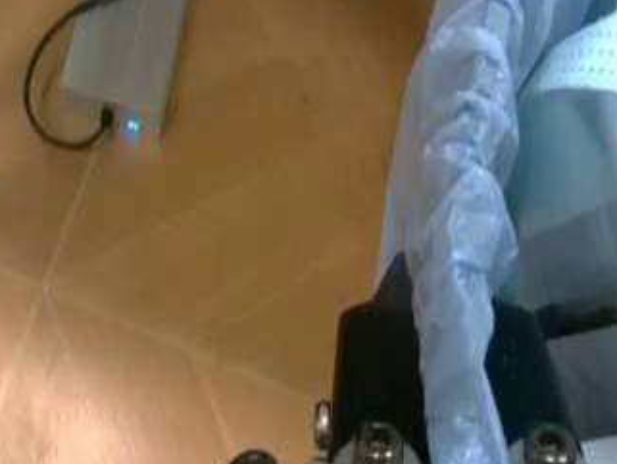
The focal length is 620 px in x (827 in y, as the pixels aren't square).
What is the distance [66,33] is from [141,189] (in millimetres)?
211

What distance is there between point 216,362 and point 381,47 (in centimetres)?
50.2

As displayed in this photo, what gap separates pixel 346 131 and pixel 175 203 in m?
0.285

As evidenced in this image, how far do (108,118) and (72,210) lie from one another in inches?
4.51

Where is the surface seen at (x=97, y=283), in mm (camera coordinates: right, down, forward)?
(-283, 55, 887)

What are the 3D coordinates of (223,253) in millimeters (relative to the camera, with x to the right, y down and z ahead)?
(-119, 25, 933)

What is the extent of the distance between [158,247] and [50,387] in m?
0.196

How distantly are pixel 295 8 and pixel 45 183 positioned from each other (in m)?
0.446

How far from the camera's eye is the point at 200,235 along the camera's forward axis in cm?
93.5

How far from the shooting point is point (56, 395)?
0.836 meters

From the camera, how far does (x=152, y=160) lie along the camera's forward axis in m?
0.956

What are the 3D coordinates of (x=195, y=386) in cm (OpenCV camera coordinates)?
(-15.2, 15.9, 87.0)

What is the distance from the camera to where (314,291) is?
943 millimetres

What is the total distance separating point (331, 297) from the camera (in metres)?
0.942

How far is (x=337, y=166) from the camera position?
3.325ft

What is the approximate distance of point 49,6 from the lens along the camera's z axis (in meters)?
0.997

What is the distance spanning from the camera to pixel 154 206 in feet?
3.067

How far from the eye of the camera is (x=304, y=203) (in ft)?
3.224

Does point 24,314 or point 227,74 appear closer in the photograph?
point 24,314

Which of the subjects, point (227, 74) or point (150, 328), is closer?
point (150, 328)
